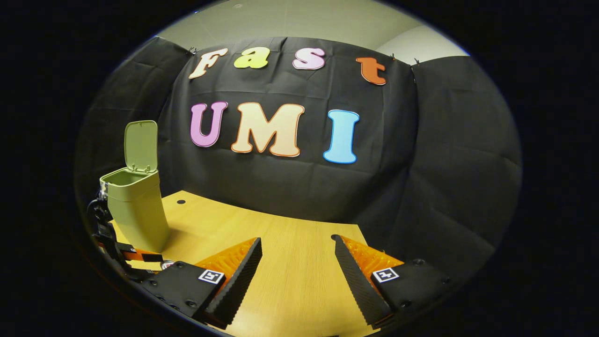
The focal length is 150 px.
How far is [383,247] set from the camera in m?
0.795

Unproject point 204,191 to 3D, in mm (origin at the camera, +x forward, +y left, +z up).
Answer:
(825, 548, -57)

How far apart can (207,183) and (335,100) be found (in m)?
0.866

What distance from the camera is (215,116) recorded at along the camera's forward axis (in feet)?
2.264

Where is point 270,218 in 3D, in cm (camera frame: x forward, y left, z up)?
(73.3, 11.9, -19.7)

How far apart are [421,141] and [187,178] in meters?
1.390

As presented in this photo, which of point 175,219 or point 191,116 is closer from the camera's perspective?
point 175,219

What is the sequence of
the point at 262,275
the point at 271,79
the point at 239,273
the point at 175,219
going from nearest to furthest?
the point at 239,273
the point at 262,275
the point at 175,219
the point at 271,79

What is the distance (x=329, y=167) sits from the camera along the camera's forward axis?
0.705 metres

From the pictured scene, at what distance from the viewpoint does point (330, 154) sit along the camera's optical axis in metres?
0.688

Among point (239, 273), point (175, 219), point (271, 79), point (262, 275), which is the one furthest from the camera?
point (271, 79)

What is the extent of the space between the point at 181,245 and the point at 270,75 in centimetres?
97.3

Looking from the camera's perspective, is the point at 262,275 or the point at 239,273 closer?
the point at 239,273

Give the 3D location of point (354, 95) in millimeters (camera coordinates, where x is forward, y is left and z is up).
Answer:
(607, -300, 496)

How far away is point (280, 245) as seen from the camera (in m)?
0.536

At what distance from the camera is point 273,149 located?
0.715 m

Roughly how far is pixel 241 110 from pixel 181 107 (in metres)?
0.507

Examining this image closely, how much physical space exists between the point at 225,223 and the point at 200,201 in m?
0.285

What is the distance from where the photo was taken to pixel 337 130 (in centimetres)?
65.6

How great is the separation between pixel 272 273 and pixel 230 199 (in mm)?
558

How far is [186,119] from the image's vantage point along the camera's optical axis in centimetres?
71.7

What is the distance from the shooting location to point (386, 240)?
0.789 meters
